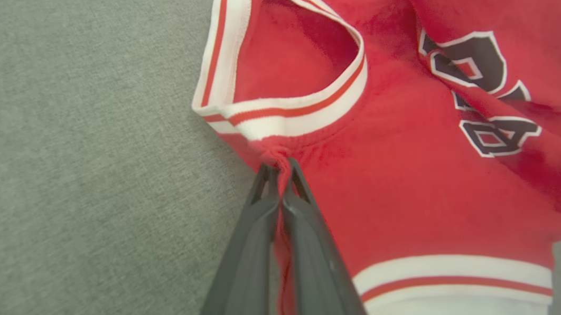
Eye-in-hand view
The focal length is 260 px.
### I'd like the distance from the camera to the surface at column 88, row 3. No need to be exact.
Estimated at 16 centimetres.

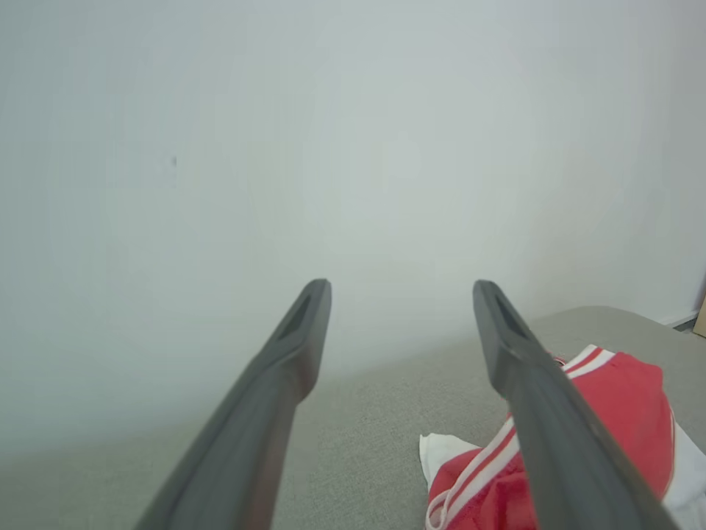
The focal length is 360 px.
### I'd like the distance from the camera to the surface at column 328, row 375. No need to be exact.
Estimated at 59 centimetres.

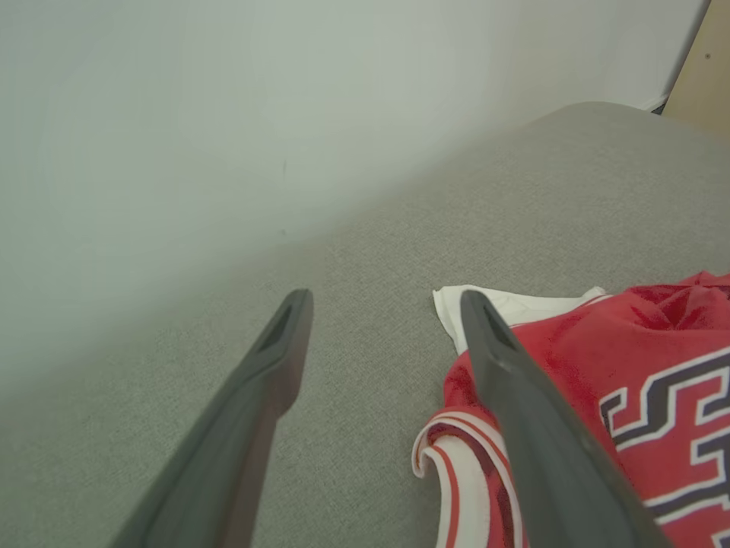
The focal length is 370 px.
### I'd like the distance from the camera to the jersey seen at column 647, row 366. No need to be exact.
Estimated at 15 centimetres.

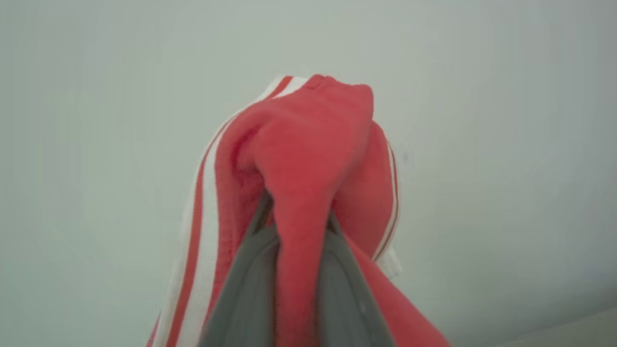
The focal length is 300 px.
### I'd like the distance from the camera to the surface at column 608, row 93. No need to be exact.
Estimated at 47 centimetres.

